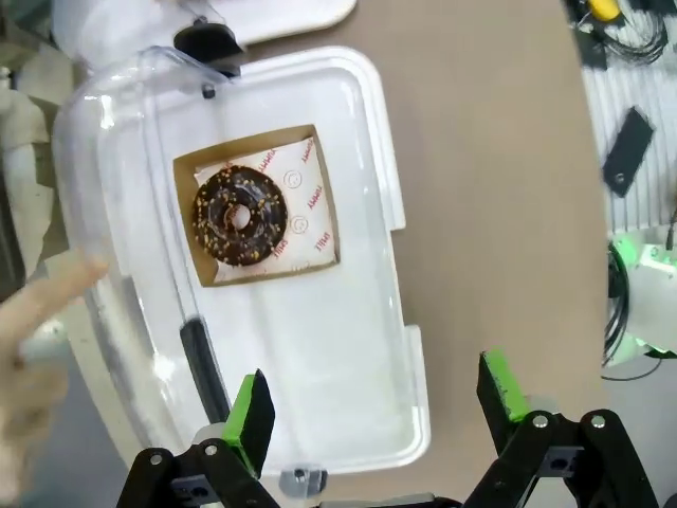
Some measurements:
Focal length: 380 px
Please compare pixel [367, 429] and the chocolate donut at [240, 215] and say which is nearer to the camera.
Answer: chocolate donut at [240, 215]
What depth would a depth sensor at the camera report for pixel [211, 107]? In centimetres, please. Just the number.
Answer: 34.6
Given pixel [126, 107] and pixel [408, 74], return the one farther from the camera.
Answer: pixel [408, 74]
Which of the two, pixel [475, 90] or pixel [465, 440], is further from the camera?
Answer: pixel [465, 440]
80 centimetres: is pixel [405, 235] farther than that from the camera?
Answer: no
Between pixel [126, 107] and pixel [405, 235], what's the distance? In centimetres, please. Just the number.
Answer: 27.8
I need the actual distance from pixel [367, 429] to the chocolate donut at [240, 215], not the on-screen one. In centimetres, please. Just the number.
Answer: 27.9
